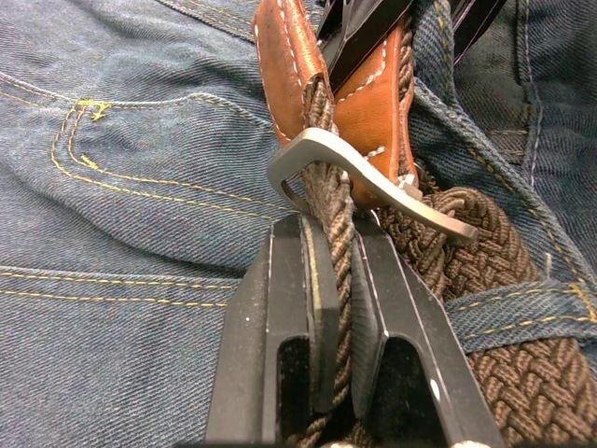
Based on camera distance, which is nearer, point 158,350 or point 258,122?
point 158,350

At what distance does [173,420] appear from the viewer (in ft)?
0.33

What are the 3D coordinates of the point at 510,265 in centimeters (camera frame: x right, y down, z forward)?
(4.6, 1.0, 8.0)

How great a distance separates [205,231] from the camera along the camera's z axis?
125 mm

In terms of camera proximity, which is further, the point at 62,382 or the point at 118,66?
the point at 118,66

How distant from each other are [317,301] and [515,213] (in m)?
0.07

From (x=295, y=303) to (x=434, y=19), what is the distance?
0.07 metres

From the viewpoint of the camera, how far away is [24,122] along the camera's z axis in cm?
17.4

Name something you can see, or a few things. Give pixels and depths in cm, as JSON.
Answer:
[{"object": "silver buckle", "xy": [372, 182], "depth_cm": 7.0}, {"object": "braided belt", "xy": [485, 252], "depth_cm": 8.2}]

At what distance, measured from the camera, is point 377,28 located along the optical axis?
0.289 feet

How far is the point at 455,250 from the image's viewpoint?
0.274 ft

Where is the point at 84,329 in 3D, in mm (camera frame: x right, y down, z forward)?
(-69, 35, 119)

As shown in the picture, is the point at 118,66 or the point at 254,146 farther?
the point at 118,66

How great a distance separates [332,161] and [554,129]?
10.9cm

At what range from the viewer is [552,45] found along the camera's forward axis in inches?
5.80

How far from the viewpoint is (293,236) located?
0.07 metres

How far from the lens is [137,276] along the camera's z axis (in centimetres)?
12.4

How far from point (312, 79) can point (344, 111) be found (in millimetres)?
10
